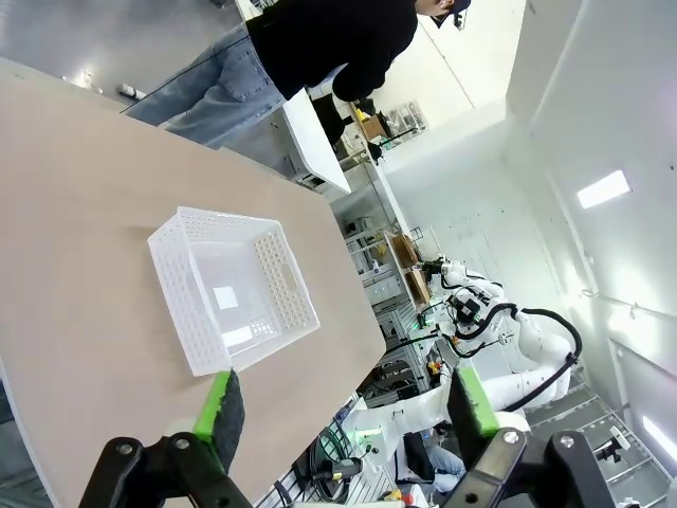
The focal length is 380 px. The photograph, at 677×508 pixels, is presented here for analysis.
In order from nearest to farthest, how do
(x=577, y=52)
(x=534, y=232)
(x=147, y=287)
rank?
(x=147, y=287) < (x=577, y=52) < (x=534, y=232)

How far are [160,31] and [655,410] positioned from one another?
18.807 feet

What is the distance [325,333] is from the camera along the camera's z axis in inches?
33.87

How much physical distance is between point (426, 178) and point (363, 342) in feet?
13.157

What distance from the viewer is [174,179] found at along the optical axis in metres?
0.563

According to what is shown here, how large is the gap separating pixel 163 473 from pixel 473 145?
16.285ft

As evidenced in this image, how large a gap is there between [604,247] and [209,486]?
426.2 cm

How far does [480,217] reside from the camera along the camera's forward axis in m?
4.713

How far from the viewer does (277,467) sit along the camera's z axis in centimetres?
51.0

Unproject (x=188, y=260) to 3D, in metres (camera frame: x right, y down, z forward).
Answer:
(-0.174, 0.002, 0.425)

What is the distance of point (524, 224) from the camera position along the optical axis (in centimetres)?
460.4

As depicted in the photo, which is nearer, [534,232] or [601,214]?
[601,214]

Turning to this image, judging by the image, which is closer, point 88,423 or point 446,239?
point 88,423

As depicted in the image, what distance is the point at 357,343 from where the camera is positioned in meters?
1.026

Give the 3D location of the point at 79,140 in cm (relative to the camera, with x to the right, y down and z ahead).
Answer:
(-32.9, -15.2, 39.5)

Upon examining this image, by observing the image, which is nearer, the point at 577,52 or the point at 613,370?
the point at 577,52

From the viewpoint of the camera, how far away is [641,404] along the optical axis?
3.218 m

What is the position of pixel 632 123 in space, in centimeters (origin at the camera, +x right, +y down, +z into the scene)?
(208.2, -96.4, 202.7)

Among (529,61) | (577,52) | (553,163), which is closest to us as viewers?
(577,52)

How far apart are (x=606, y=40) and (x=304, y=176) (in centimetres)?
224.8

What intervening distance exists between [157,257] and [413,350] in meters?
2.609

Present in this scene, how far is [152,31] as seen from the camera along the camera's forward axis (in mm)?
2099

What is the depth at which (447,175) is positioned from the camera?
15.306 ft
